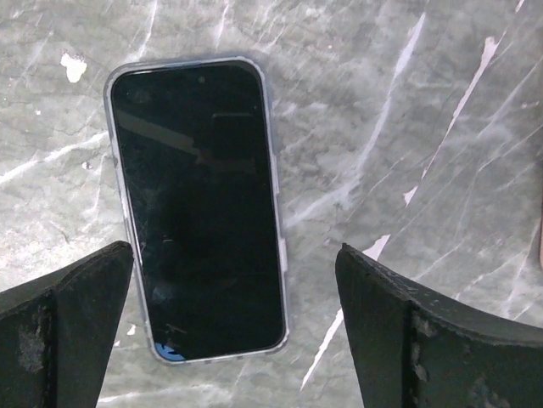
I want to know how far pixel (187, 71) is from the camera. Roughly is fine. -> Estimated at 16 cm.
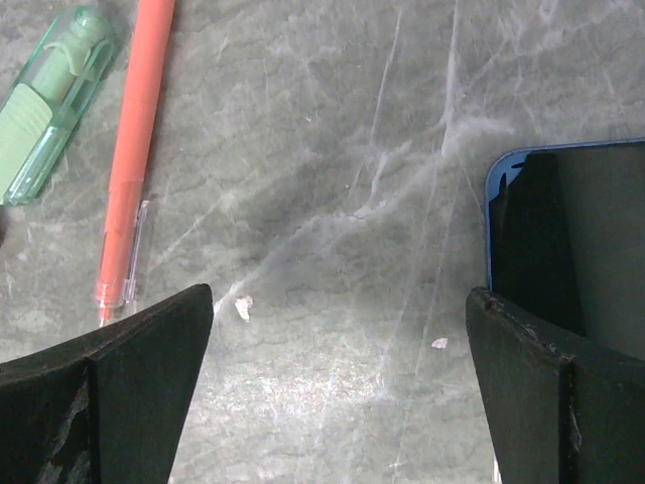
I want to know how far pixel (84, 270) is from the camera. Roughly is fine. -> Estimated at 19 cm.
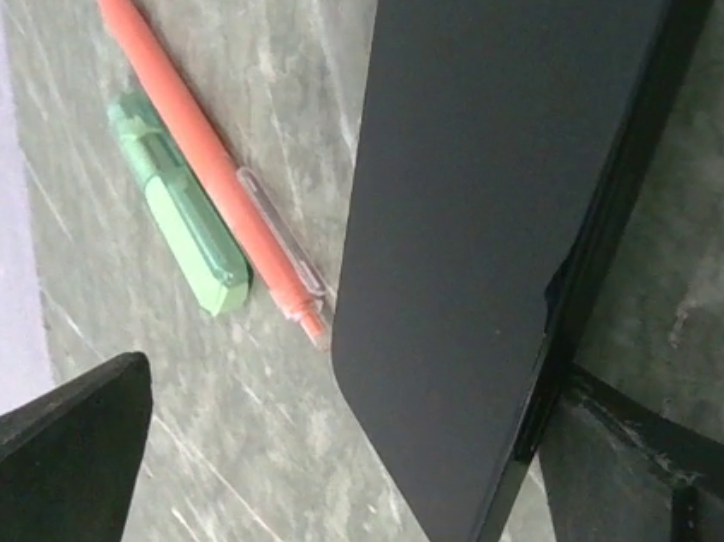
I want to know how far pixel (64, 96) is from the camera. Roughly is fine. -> Estimated at 32 cm.
